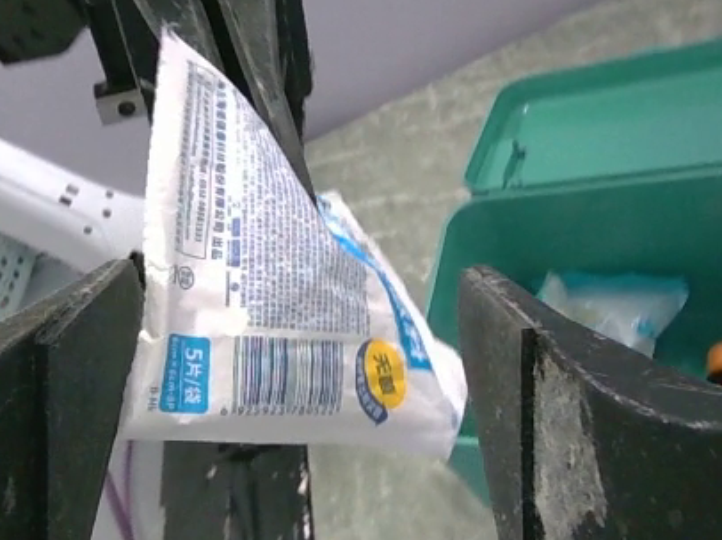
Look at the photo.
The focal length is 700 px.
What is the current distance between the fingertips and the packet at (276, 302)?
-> 0.014 m.
